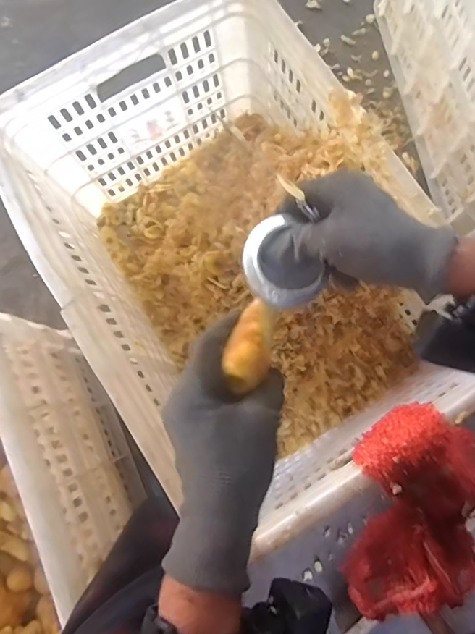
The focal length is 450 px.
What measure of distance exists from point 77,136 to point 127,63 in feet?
0.381

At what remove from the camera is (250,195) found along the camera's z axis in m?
0.593

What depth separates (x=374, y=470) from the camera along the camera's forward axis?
0.392 meters

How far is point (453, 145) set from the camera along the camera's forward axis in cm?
60.7

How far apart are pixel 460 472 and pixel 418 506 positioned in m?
0.109

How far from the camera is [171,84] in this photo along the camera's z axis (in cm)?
57.4

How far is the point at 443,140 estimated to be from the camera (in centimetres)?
65.5

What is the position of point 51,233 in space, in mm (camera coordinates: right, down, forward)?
(-196, -90, 487)

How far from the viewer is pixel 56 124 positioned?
53.9 centimetres

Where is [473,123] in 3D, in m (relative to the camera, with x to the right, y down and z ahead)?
(0.305, -0.249, 0.546)

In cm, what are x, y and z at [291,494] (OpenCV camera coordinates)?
(5.5, 17.4, 45.2)

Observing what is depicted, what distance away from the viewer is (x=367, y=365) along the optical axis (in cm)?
65.5

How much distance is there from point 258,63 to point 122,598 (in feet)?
1.961

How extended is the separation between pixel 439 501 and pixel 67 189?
600 mm

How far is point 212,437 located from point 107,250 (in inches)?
20.94

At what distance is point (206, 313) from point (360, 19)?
61.4cm

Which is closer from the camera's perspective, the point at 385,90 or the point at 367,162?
the point at 367,162

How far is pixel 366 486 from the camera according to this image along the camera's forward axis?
1.289 ft

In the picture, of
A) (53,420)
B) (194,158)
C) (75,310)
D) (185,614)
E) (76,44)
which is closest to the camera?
(185,614)

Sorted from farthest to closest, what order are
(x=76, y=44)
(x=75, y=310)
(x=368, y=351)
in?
(x=76, y=44)
(x=368, y=351)
(x=75, y=310)

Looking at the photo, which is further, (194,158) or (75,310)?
(194,158)

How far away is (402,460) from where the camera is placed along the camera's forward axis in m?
0.387
